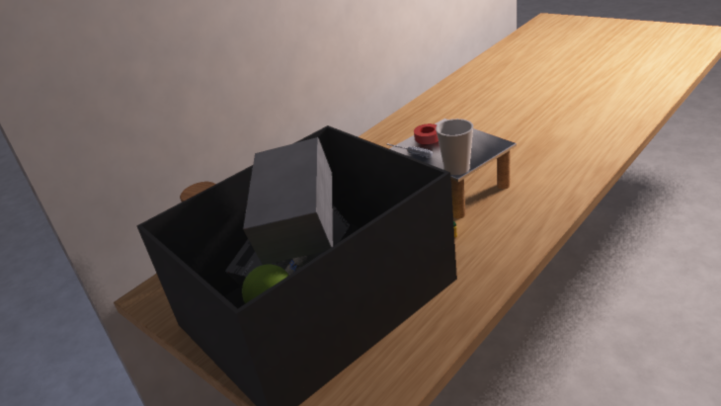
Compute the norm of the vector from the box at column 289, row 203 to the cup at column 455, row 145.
0.371 meters
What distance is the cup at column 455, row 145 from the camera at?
1.092 meters
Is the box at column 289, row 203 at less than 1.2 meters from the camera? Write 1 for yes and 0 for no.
1
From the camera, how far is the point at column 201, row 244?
1.010 meters
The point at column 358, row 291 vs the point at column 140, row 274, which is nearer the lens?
the point at column 358, row 291
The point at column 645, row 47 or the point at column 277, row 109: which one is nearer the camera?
the point at column 277, row 109
